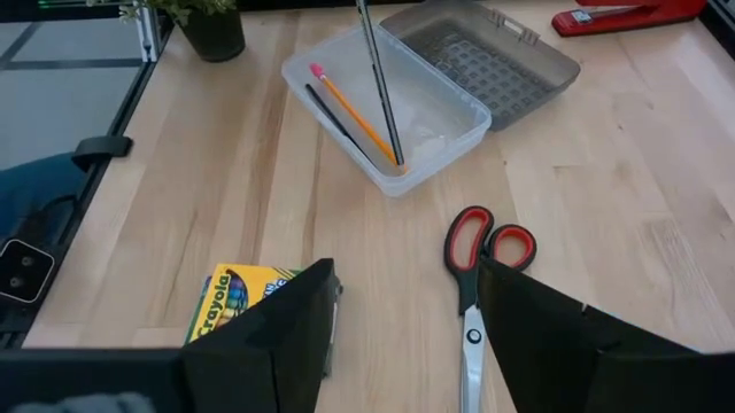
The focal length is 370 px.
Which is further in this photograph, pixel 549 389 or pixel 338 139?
pixel 338 139

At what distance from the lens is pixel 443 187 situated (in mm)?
360

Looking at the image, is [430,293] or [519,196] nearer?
[430,293]

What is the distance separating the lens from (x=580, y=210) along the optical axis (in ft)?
1.115

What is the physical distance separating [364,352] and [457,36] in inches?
15.97

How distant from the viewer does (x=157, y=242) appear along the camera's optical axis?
1.123ft

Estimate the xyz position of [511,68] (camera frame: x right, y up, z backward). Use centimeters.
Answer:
(17.0, 16.7, -43.9)

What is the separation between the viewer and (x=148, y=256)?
0.335 m

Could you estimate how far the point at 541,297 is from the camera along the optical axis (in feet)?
0.255

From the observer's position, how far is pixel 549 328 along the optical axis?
0.070 metres

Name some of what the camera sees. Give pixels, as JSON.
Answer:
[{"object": "red-handled scissors", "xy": [473, 265]}]

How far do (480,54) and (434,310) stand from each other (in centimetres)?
32.8

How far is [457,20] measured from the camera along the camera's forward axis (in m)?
0.492

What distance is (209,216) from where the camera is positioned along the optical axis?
0.355 meters

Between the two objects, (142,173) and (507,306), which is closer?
(507,306)

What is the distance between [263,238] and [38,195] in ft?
0.764

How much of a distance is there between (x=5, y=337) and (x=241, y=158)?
0.243 meters

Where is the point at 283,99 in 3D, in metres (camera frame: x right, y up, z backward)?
(-0.102, 0.130, -0.439)
